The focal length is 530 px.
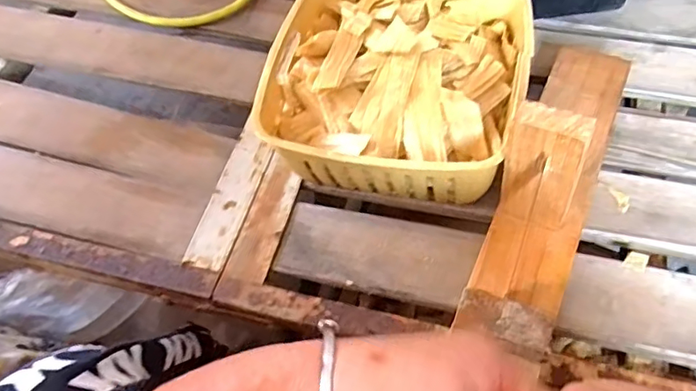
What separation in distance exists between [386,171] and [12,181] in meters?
0.310

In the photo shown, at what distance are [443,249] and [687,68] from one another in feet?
0.898

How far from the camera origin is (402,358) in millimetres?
212

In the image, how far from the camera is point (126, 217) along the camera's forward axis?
433 mm

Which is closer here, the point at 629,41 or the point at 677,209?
the point at 677,209

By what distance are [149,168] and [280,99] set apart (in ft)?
0.456

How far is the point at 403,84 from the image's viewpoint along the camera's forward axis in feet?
1.214

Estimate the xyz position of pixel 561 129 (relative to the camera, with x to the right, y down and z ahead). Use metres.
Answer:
(0.115, -0.036, 0.277)

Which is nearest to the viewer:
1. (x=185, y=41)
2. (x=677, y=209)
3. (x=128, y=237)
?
(x=677, y=209)

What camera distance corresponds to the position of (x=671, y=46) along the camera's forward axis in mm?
450

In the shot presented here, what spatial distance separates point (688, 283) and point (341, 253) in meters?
0.242

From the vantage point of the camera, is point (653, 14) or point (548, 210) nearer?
point (548, 210)

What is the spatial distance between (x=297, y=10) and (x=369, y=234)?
0.613ft

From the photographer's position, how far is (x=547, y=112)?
0.290 metres

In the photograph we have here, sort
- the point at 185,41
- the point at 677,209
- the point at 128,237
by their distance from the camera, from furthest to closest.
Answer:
1. the point at 185,41
2. the point at 128,237
3. the point at 677,209

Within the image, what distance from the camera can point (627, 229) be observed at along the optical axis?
368 millimetres

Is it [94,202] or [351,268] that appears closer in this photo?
[351,268]

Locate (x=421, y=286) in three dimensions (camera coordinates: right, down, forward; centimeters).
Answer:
(5.3, 6.5, 37.7)

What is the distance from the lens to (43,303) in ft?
1.412

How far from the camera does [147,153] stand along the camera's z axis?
0.466 m

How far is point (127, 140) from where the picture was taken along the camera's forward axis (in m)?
0.472

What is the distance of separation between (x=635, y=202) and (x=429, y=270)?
0.532 feet

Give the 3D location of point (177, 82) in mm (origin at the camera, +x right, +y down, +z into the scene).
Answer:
(-157, -105, 498)
